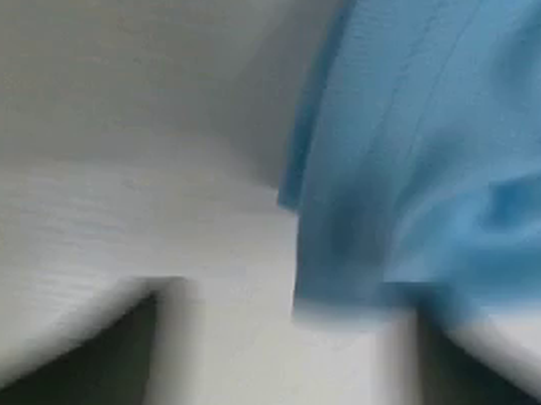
Q: For this image, determine the depth of pixel (515,281). (Unit: cm) Leave out the unit.
A: 18.4
Q: Is pixel (160,129) at less than 8 centimetres from the camera?
A: no
Q: What's the z-distance of pixel (122,85) from the camera in cm? Leave out the unit.
A: 15.9
Q: Tell me the distance between pixel (160,129) and pixel (219,158). (Unit: cm) Leave out the unit.
A: 1.5
Q: Between pixel (122,85) and pixel (59,311), how far is it in cm? Leave out the unit.
A: 8.3
Q: which of pixel (525,33) and pixel (219,158) does the camera see from farther away
A: pixel (219,158)
Q: How far back from the lens is pixel (517,349) in cm? Leave out the unit.
A: 25.6
Q: Depth reading at pixel (59,311) in cm? Leave out the unit.
A: 21.7
